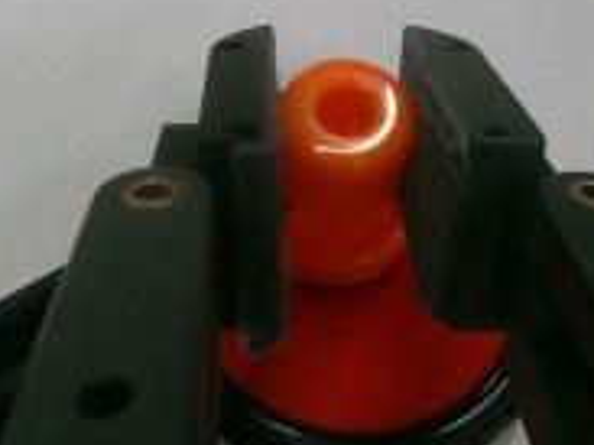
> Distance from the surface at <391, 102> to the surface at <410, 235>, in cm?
Straight line: 1.8 cm.
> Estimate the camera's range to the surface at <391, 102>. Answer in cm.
The surface at <391, 102> sits about 9.6 cm away.
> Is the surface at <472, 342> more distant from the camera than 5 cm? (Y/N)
Y.
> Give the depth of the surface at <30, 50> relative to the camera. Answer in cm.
Its depth is about 14.2 cm.
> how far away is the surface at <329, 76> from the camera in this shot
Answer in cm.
I'd estimate 9.6 cm.
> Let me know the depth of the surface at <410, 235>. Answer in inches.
3.8 in.
